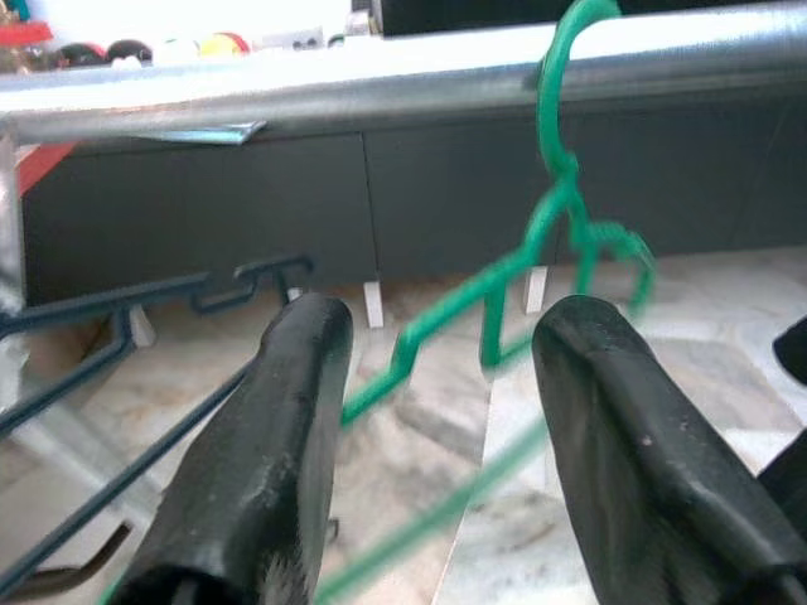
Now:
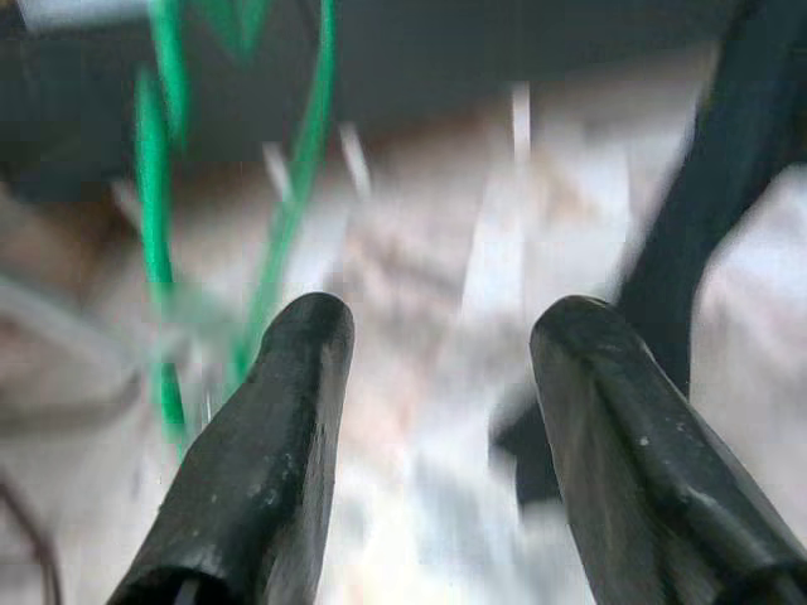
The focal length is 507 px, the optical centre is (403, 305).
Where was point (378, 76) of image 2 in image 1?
[424, 235]
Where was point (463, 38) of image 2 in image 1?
[509, 215]
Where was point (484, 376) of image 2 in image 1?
[511, 556]
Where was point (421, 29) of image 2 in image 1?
[474, 202]
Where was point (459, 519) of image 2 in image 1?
out of view
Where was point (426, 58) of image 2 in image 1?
[472, 227]
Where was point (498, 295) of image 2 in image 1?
[519, 463]
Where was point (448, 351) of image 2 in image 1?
[469, 521]
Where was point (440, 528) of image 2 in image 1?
out of view
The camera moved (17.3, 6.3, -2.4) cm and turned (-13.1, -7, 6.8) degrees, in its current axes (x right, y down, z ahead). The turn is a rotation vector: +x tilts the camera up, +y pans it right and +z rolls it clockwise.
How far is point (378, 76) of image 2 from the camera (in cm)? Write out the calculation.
Same point in image 1: (424, 235)
Lens distortion: small
With the camera's turn undone = (424, 235) rotated by (13.1, 7, -6.8) degrees = (474, 103)
Shift in x = 474 − 378 = 96 px
Pixels from centre = 474 − 403 = 71 px
Depth = (focal length × move right − pixels from centre × move ahead) ÷ shift = (507 × 17.3 − 71 × (-2.4)) ÷ 96 = (8771.1 − (-170.4)) ÷ 96 = 8941.5 ÷ 96 = 93.1 cm
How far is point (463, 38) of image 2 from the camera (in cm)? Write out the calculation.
Same point in image 1: (509, 215)
Lens distortion: small
With the camera's turn undone = (509, 215) rotated by (13.1, 7, -6.8) degrees = (566, 65)
Shift in x = 566 − 463 = 103 px
Pixels from centre = 566 − 403 = 163 px
Depth = (focal length × move right − pixels from centre × move ahead) ÷ shift = (507 × 17.3 − 163 × (-2.4)) ÷ 103 = (8771.1 − (-391.2)) ÷ 103 = 9162.3 ÷ 103 = 89.0 cm
